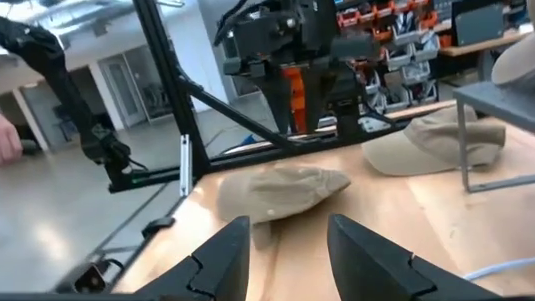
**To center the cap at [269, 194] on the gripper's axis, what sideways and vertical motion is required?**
0.6 centimeters right, 13.1 centimeters down

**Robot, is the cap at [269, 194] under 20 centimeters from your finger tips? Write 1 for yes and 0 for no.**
0

